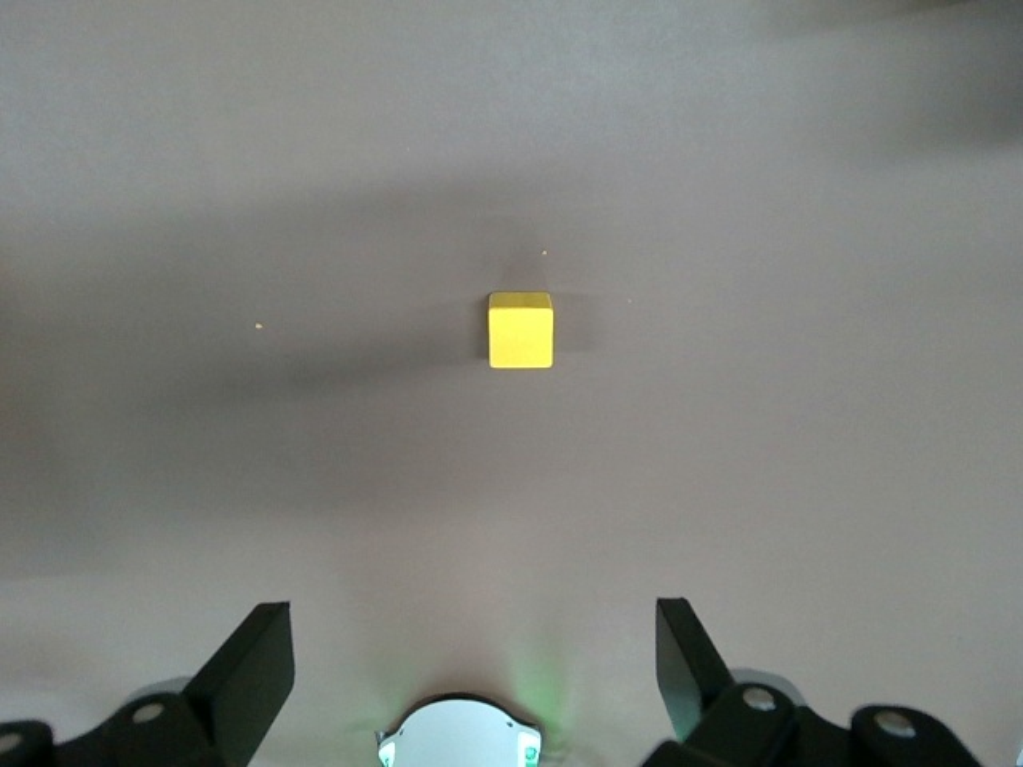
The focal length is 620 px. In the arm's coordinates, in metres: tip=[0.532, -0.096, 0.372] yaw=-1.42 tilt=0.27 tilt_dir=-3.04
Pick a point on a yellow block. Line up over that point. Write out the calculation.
Yellow block: pixel (520, 318)
Where the gripper would land: (503, 284)
Gap right in the picture ≈ 0.014 m
Gap up in the picture ≈ -0.016 m
Picture right, in the arm's axes = (cos(yaw), sin(yaw)) = (cos(-1.42), sin(-1.42)) = (0.150, -0.989)
Picture up, in the arm's axes = (-sin(yaw), cos(yaw)) = (0.989, 0.150)
Move = gap right · picture right + gap up · picture up = 0.014 · (0.150, -0.989) + (-0.016) · (0.989, 0.150) = (-0.014, -0.016) m
Goal = tip + move = (0.532, -0.096) + (-0.014, -0.016) = (0.518, -0.112) m
Length of the move = √((-0.014)² + (-0.016)²) = 0.021 m
Lined up to begin with (within 0.02 m)? 0.021 ≥ 0.02, so no
